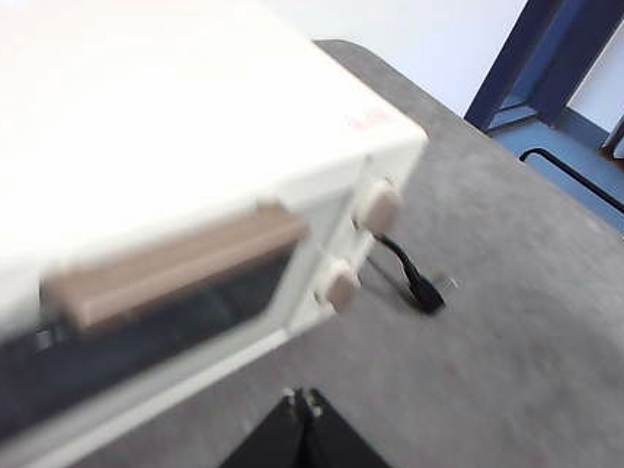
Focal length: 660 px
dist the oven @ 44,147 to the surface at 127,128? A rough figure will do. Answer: 5 cm
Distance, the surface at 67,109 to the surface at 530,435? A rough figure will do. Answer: 45 cm
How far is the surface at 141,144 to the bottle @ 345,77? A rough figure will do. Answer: no bottle in view
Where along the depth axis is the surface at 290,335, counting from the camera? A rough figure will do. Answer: 52 cm
